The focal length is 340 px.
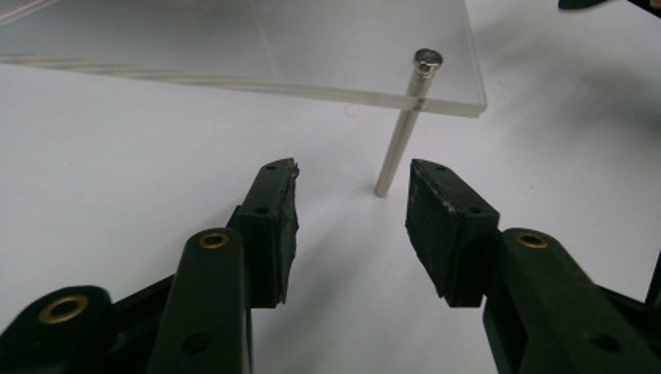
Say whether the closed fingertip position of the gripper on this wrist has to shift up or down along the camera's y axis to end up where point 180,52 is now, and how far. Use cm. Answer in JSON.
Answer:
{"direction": "up", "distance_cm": 6.3}

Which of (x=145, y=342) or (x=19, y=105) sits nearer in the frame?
(x=145, y=342)

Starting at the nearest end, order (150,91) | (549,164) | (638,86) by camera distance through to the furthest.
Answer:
(150,91) → (549,164) → (638,86)

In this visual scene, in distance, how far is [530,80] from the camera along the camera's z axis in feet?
0.773

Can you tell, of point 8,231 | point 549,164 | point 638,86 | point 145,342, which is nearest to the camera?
point 145,342

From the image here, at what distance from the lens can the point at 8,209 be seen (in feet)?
0.368

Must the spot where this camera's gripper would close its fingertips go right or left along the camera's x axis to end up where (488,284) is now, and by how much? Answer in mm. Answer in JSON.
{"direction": "right", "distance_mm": 30}

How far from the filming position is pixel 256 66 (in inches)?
6.91

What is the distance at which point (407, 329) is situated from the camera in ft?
0.400

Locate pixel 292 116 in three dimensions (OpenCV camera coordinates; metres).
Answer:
(-0.019, -0.035, 0.164)

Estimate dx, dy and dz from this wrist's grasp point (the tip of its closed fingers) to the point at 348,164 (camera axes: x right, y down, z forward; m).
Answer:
(0.003, -0.006, 0.049)

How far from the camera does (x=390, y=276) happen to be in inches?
5.18

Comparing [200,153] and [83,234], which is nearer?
[83,234]

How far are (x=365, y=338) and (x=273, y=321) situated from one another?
32mm

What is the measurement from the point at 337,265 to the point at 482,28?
229 millimetres

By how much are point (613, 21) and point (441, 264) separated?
400 mm

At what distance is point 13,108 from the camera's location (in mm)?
132

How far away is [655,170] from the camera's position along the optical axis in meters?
0.213

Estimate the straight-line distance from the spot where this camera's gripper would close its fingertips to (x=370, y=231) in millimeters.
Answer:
41

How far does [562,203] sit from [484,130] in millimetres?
56

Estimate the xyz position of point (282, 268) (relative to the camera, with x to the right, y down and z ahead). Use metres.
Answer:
(-0.011, 0.019, 0.077)

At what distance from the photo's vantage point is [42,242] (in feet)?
0.359

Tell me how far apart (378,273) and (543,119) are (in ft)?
0.533

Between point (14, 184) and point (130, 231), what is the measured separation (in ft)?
0.142

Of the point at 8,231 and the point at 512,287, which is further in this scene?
the point at 8,231

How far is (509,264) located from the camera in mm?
64

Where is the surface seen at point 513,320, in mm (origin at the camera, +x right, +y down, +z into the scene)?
(36, 26, 65)
